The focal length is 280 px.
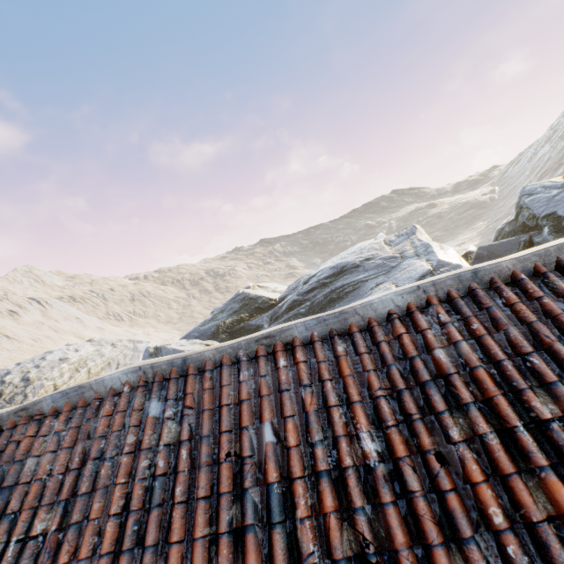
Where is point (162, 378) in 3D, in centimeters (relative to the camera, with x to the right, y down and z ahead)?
(-124, 100, 292)

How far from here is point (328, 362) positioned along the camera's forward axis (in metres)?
2.54

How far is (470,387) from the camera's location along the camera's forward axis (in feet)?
6.81

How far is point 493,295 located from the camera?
97.2 inches

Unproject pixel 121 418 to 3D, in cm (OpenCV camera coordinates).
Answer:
(-156, 132, 274)

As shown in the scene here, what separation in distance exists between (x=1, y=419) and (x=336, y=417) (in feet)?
12.5

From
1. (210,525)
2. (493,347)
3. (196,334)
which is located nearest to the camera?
(210,525)

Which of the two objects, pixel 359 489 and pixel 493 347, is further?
pixel 493 347

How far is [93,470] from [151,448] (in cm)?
56

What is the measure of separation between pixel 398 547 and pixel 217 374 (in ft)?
6.14

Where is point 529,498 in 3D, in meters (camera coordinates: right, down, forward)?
(1.40, 1.22, 1.59)

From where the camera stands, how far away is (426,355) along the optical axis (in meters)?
2.32

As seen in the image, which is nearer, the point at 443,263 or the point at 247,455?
the point at 247,455

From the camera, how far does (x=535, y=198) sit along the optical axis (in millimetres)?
14688

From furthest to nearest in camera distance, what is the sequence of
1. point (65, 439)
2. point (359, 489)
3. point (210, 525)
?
1. point (65, 439)
2. point (210, 525)
3. point (359, 489)

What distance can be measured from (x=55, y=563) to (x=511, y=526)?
3143 millimetres

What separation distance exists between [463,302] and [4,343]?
69.7 m

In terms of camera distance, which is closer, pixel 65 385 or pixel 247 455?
pixel 247 455

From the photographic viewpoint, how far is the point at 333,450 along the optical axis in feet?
6.84

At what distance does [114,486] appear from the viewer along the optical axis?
2.37 metres

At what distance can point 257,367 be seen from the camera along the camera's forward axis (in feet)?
8.78

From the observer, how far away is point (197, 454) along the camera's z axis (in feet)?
7.68

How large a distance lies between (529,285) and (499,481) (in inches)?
61.0
